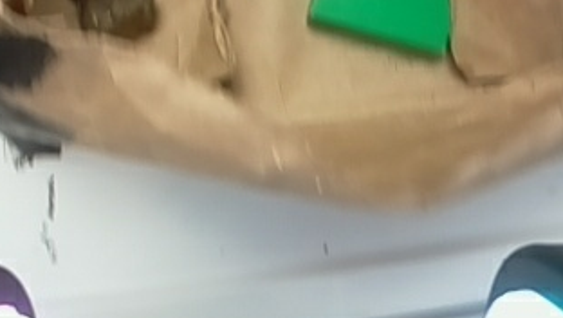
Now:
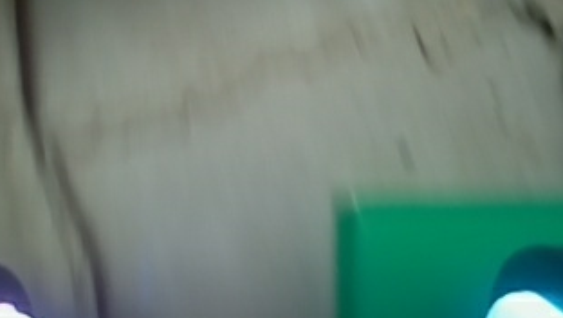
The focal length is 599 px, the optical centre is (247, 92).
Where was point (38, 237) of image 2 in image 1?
out of view
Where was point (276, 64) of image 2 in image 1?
out of view
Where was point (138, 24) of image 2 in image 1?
out of view
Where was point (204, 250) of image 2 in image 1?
out of view
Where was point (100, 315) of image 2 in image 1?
out of view
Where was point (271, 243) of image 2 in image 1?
out of view
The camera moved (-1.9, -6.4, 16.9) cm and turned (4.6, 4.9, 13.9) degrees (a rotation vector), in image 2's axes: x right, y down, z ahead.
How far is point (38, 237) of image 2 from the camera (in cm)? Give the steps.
Same point in image 1: out of view, so can't triangulate
Estimated depth: about 10.7 cm
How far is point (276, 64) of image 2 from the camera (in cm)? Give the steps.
Same point in image 1: out of view, so can't triangulate
Estimated depth: about 12.0 cm
